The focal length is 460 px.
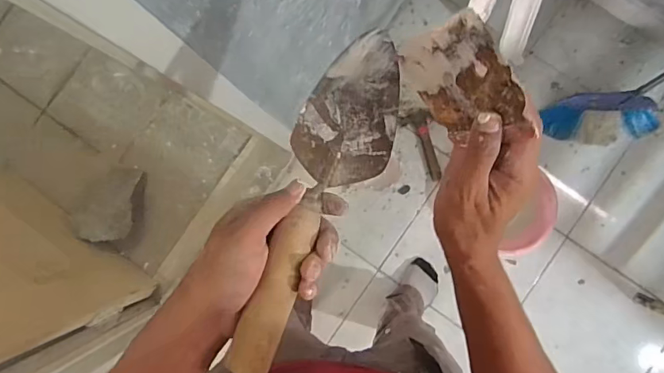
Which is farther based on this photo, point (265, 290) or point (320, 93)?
point (320, 93)

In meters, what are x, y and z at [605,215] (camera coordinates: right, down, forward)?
(0.842, 0.088, 1.393)

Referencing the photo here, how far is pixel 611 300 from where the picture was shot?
52.69 inches

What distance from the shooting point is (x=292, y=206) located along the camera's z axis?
0.34m

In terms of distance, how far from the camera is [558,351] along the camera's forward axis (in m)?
1.37

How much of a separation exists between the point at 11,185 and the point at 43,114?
26.6cm

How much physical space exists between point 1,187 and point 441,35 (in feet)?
4.59

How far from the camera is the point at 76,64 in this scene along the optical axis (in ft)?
4.87

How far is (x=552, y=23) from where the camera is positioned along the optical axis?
1.40m

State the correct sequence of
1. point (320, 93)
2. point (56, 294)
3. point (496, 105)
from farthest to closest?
point (56, 294)
point (320, 93)
point (496, 105)

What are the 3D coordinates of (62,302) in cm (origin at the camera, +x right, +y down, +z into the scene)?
(-64.8, 27.8, 112.9)

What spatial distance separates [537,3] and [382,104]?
1000 mm

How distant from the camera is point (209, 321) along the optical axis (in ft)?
1.08

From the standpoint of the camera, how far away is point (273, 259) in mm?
331

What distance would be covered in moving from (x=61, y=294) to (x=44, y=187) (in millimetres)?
467

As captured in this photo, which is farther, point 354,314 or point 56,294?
point 354,314

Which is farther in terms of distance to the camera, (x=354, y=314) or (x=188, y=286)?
(x=354, y=314)

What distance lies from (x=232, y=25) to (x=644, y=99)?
4.087ft

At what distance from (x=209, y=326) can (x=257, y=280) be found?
47 millimetres

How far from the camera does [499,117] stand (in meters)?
0.32

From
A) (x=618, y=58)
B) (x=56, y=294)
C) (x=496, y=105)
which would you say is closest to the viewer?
(x=496, y=105)

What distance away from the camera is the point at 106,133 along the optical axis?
1.48m

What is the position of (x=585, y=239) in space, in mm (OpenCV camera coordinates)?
(772, 159, 1384)
